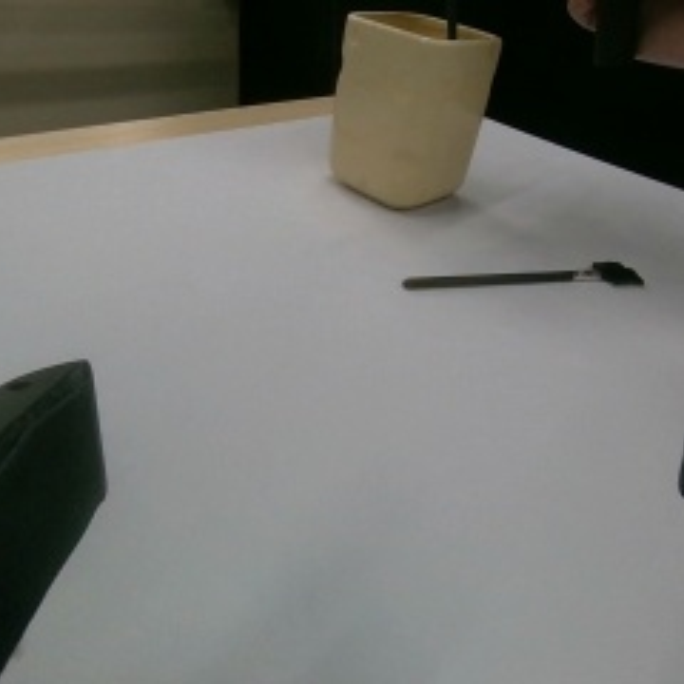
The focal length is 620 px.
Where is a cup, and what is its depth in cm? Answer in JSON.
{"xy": [411, 92], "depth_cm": 37.4}
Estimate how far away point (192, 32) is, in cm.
166.4
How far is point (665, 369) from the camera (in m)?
0.314
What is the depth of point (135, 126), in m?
0.545
